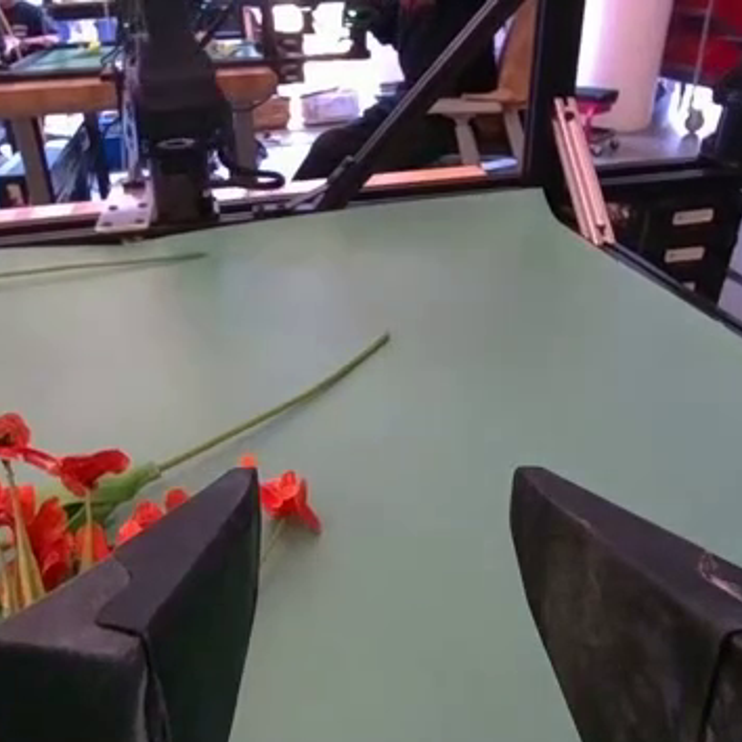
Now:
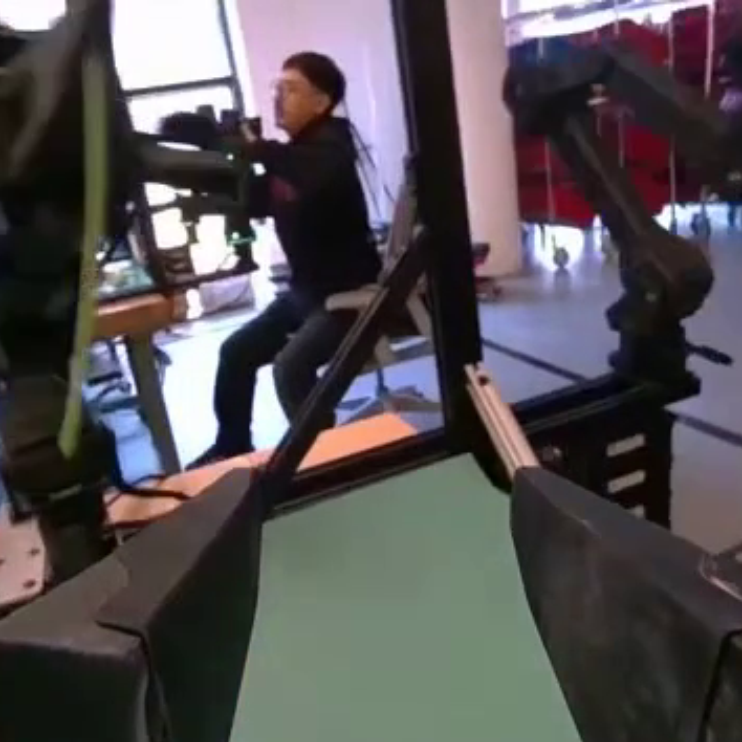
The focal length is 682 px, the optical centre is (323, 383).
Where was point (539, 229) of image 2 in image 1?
[679, 88]
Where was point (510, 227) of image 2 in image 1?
[647, 80]
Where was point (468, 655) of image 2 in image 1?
[498, 302]
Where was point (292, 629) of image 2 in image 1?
[354, 273]
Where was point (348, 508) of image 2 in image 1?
[419, 212]
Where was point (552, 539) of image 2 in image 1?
on the gripper
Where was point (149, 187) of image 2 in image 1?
out of view
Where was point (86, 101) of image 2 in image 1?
moved
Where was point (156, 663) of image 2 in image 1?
on the gripper
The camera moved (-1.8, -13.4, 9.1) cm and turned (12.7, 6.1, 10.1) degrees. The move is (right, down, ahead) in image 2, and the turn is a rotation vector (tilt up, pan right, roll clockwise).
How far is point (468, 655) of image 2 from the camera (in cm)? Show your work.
In image 1: (498, 302)
Lens distortion: small
With the camera's turn undone = (498, 302) rotated by (-12.7, -6.1, -10.1) degrees = (418, 431)
Disparity in y = 431 - 655 = -224 px
Pixels from centre = 431 - 383 = 48 px
Depth = (focal length * move down - pixels from centre * move ahead) / disparity = (682 * (-13.4) - 48 * 9.1) / (-224) = (-9138.8 - 436.8) / (-224) = -9575.6 / (-224) = 42.7 cm
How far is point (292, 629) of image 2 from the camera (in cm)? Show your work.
In image 1: (354, 273)
Lens distortion: small
With the camera's turn undone = (354, 273) rotated by (-12.7, -6.1, -10.1) degrees = (275, 427)
Disparity in y = 427 - 629 = -202 px
Pixels from centre = 427 - 383 = 44 px
Depth = (focal length * move down - pixels from centre * move ahead) / disparity = (682 * (-13.4) - 44 * 9.1) / (-202) = (-9138.8 - 400.4) / (-202) = -9539.2 / (-202) = 47.2 cm
